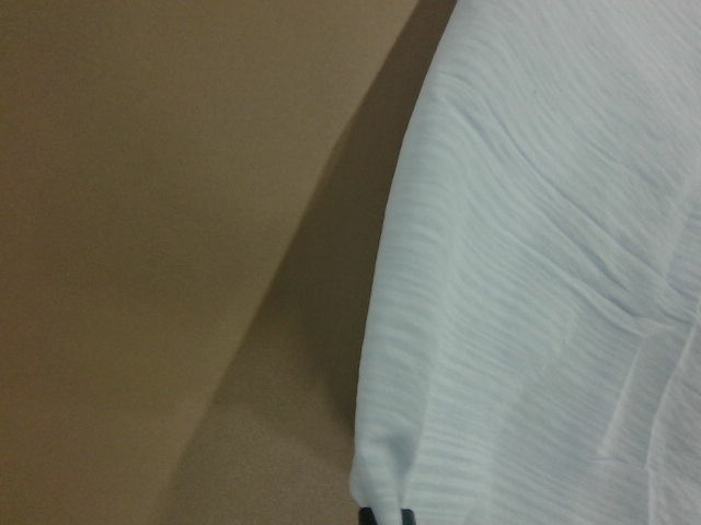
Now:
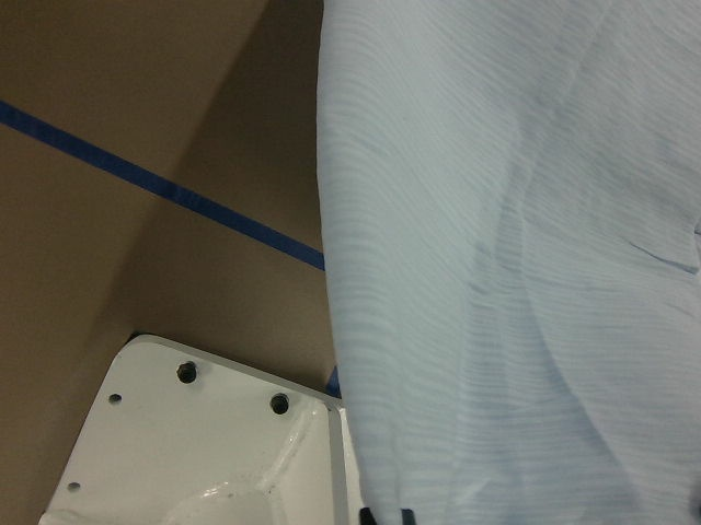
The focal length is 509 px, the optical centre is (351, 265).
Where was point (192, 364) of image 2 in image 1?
out of view
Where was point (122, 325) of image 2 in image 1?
out of view
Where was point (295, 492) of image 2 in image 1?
out of view
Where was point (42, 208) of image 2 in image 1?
out of view
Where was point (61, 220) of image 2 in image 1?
out of view
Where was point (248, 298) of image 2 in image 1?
out of view
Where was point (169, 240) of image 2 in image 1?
out of view
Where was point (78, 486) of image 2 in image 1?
out of view
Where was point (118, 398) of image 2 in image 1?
out of view
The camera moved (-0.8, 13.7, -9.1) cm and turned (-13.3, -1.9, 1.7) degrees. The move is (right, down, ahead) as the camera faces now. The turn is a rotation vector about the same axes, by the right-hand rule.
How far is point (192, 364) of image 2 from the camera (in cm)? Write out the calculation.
In image 1: out of view, so can't triangulate
Depth ≈ 29.7 cm
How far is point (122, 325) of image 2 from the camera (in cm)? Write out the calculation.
In image 1: out of view, so can't triangulate
Depth ≈ 28.7 cm
